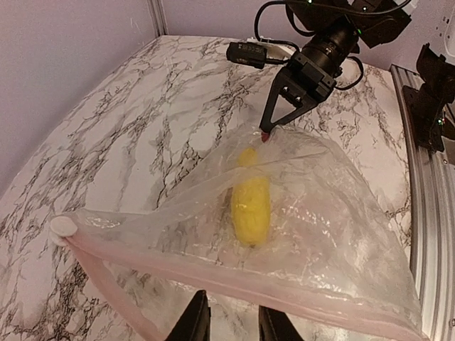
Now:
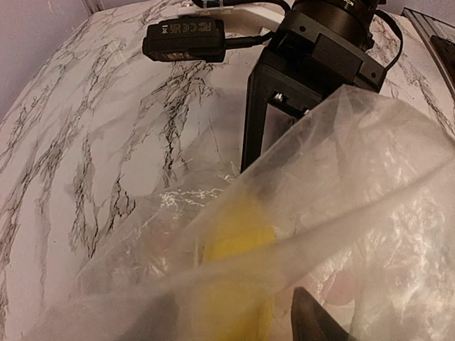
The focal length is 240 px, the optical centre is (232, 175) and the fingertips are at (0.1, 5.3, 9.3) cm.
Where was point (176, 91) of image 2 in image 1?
[226, 102]
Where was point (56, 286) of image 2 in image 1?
[135, 193]
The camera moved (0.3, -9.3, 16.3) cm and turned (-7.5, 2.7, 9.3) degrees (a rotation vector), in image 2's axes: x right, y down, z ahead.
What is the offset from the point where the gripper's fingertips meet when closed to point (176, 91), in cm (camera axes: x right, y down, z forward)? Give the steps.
Same point in image 1: (226, 102)
Lens distortion: too large to triangulate
Depth by eye: about 24.3 cm
Right of the camera: about -5.9 cm
Down from the camera: about -8.9 cm
Offset = (right, down, depth) - fingertips = (-5.9, -8.9, 24.3) - (0.1, 5.3, 9.3) = (-6.0, -14.2, 15.0) cm
Between the fingers? no
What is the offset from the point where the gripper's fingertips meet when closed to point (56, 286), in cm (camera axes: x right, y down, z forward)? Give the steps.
Same point in image 1: (135, 193)
Lens distortion: too large to triangulate
Depth by eye: about 15.9 cm
Right of the camera: about -15.7 cm
Down from the camera: about 10.0 cm
Offset = (right, down, depth) - fingertips = (-15.7, 10.0, 15.9) - (0.1, 5.3, 9.3) = (-15.8, 4.7, 6.6) cm
Between the fingers? no
